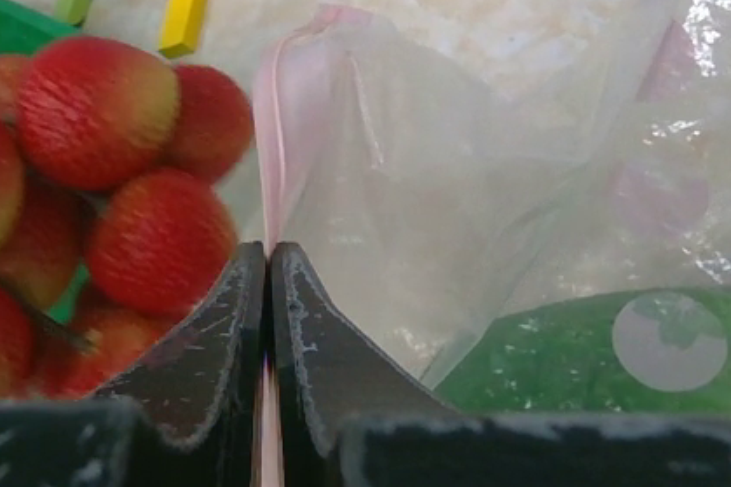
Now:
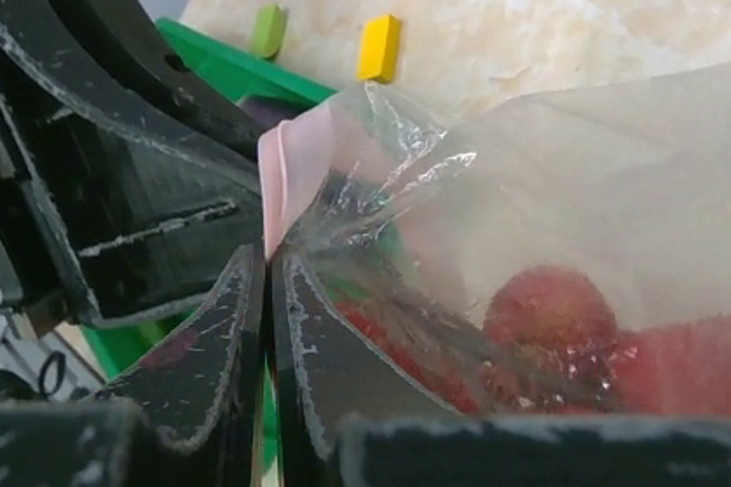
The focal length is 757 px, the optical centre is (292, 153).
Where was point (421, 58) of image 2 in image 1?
[225, 28]
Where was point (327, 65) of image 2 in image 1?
[132, 33]
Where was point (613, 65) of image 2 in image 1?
[403, 35]
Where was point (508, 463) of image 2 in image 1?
on the gripper
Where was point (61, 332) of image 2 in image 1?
out of view
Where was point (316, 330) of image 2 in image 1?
on the gripper
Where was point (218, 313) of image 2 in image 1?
on the gripper
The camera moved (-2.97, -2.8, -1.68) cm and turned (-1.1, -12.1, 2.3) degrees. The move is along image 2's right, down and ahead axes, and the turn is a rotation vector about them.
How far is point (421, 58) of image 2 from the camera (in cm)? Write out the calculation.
Match in image 1: (225, 28)
Lens distortion: small
Without the rotation = (225, 28) rotated by (1.1, 12.1, -2.3) degrees = (380, 12)
Disparity in y = 12 − 58 = -46 px
Pixels from centre = 12 − 153 = -141 px
Depth = (focal length × move down − pixels from centre × move ahead) / disparity = (757 × (-2.8) − (-141) × (-1.68)) / (-46) = (-2119.6 − 236.88) / (-46) = -2356.48 / (-46) = 51.2 cm
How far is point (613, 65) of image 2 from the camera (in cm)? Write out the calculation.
Match in image 1: (403, 35)
Lens distortion: small
Without the rotation = (403, 35) rotated by (1.1, 12.1, -2.3) degrees = (569, 5)
Disparity in y = 5 − 65 = -60 px
Pixels from centre = 5 − 153 = -148 px
Depth = (focal length × move down − pixels from centre × move ahead) / disparity = (757 × (-2.8) − (-148) × (-1.68)) / (-60) = (-2119.6 − 248.64) / (-60) = -2368.24 / (-60) = 39.5 cm
